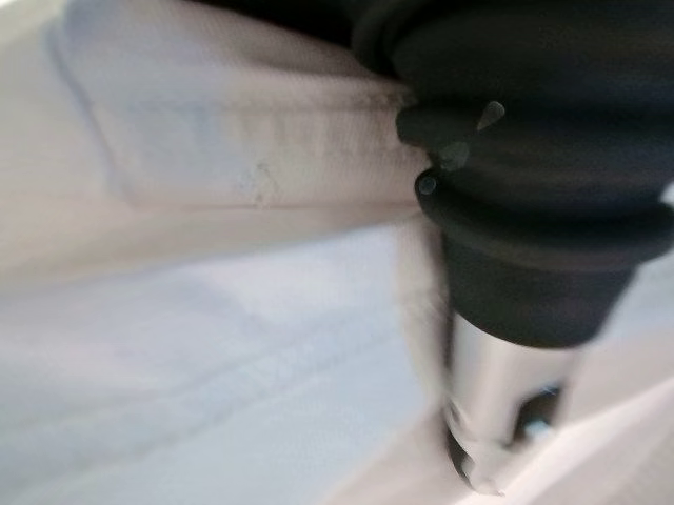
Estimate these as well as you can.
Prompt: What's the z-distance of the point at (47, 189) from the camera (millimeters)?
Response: Approx. 91 mm.

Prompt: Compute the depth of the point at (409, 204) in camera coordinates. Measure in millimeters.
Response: Approx. 109 mm.

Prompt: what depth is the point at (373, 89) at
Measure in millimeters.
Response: Approx. 93 mm.

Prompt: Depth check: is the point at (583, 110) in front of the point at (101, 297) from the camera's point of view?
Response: Yes.

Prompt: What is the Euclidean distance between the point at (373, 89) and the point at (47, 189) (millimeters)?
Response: Approx. 94 mm.

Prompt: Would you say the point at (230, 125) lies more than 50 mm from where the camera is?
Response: Yes.

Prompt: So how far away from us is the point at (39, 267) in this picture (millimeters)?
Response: Approx. 95 mm.

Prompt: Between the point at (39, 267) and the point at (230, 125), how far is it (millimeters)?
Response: Approx. 68 mm.

